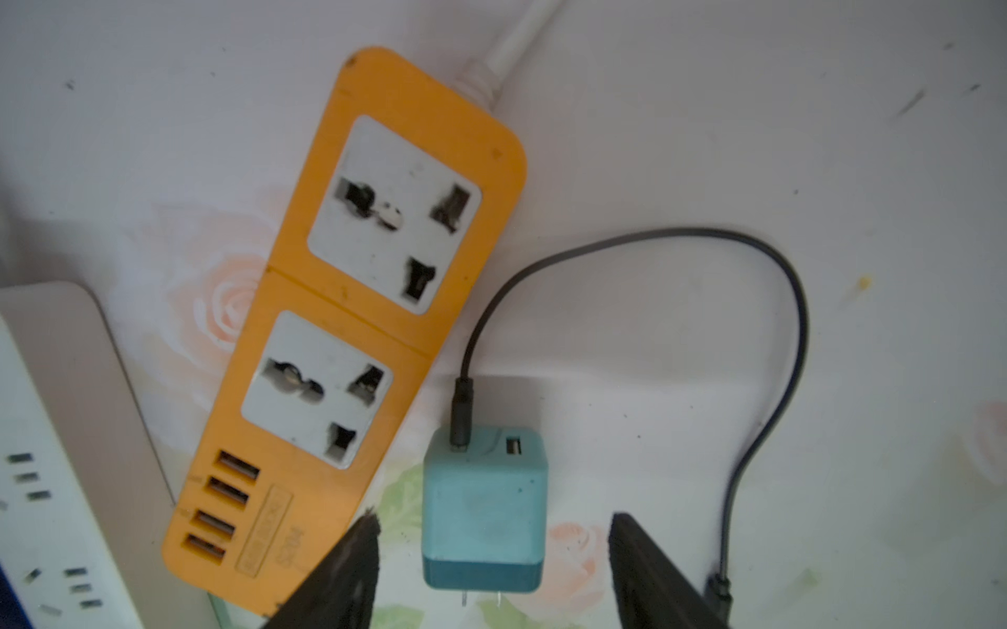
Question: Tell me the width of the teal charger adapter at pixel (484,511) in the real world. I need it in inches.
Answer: About 1.5 inches across.

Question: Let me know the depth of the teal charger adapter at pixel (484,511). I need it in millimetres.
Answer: It's about 110 millimetres away.

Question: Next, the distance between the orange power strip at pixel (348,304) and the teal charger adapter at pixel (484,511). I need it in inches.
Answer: That's roughly 2.8 inches.

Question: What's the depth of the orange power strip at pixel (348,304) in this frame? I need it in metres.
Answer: Depth: 0.095 metres.

